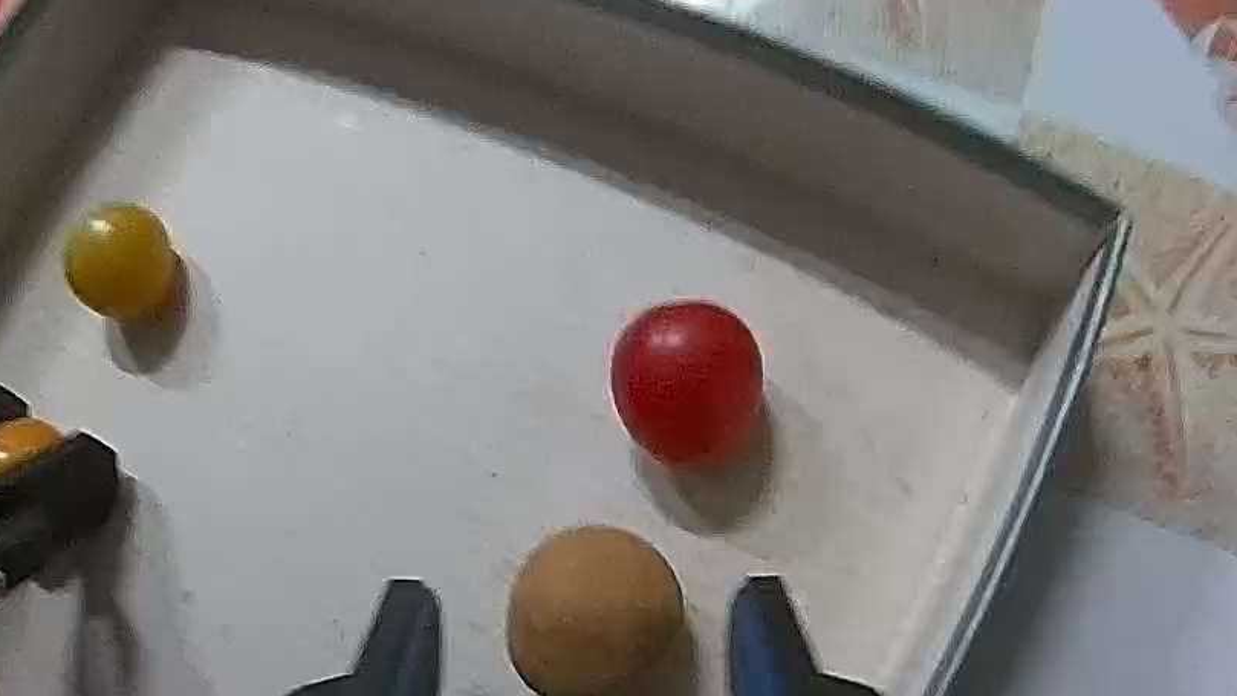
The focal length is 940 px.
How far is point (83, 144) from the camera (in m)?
0.192
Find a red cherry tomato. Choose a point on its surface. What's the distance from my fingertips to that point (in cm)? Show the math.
Where the fingertips would meet: at (587, 630), depth ≈ 12.9 cm
Red cherry tomato: at (682, 366), depth ≈ 12.9 cm
Ahead = object depth - fingertip depth = 12.9 - 12.9 = 0.0 cm
Right of the fingertips ≈ 1.3 cm
Down from the fingertips ≈ -3.7 cm
Distance = sqrt(ahead^2 + right^2 + down^2) = sqrt(0.0^2 + 1.3^2 + (-3.7)^2) = 3.9 cm
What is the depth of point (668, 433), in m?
0.132
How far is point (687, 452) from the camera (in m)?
0.134
